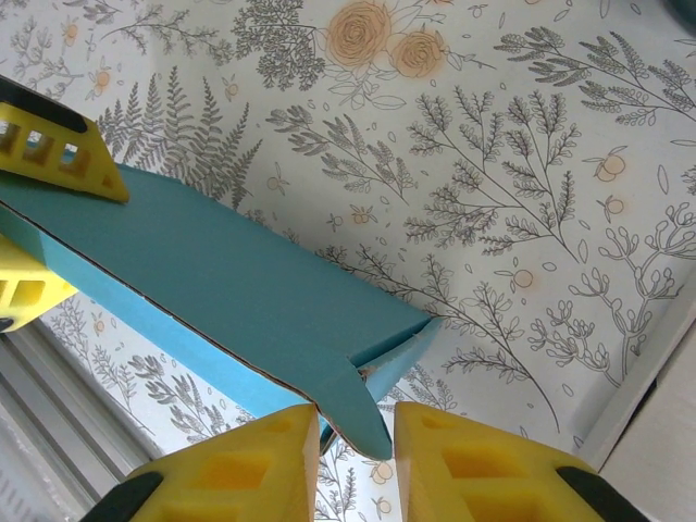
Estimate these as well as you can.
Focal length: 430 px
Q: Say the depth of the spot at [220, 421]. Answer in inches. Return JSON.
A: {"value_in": 11.1}
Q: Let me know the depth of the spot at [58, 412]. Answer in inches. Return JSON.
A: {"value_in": 13.3}
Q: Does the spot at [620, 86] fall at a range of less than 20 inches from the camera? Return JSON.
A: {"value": true}
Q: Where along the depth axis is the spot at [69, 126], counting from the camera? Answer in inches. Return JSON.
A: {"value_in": 5.8}
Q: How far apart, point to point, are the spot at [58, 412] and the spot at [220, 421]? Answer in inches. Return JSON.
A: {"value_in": 6.2}
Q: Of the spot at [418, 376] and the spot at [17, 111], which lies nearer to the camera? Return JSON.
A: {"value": "spot at [17, 111]"}
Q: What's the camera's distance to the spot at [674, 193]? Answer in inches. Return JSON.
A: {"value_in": 7.7}
